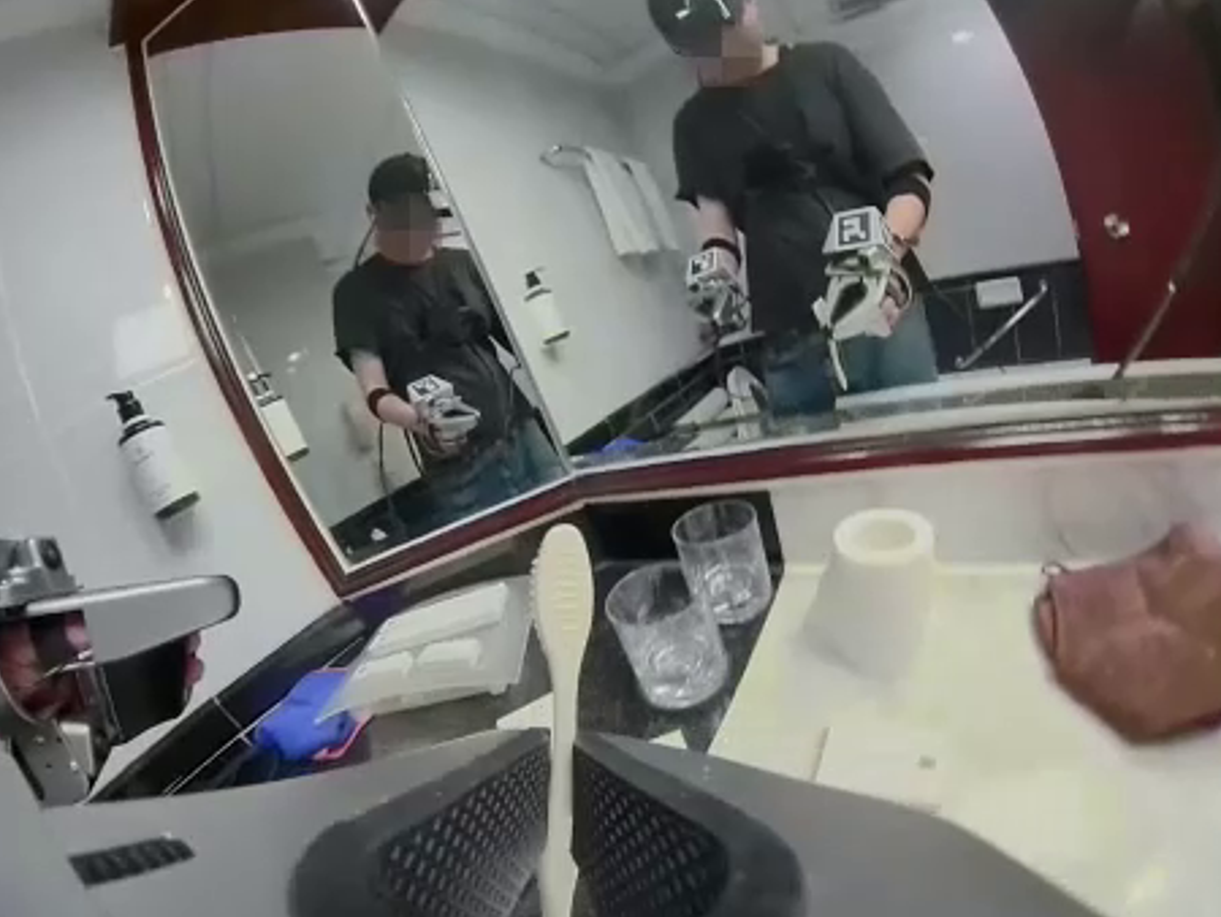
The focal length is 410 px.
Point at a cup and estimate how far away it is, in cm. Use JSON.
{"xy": [666, 633], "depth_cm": 27.2}
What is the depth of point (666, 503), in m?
0.441
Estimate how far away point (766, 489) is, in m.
0.358
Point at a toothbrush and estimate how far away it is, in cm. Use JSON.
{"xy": [565, 603], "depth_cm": 11.1}
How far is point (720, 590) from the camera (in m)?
0.352
